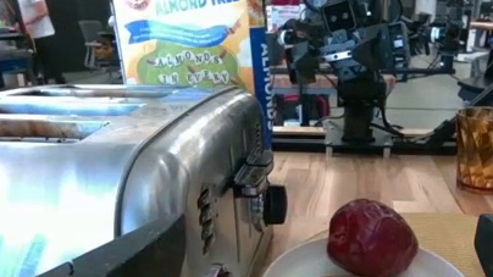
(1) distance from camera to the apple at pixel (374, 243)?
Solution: Approximately 13.9 in.
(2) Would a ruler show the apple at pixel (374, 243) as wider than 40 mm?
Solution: Yes.
